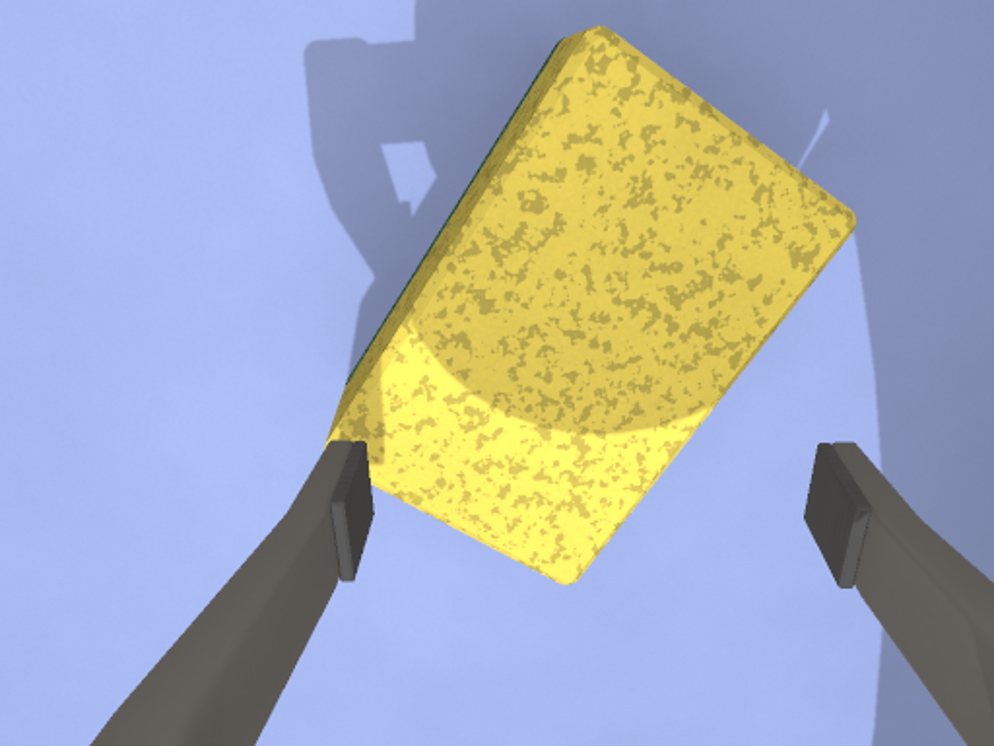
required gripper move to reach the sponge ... left 0.001 m; up 0.027 m; forward 0.018 m
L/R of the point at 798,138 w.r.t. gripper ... right
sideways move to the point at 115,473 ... left 0.116 m
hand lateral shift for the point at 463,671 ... left 0.029 m
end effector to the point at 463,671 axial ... 0.043 m
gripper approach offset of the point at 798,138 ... 0.067 m
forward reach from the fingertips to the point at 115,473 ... 0.041 m
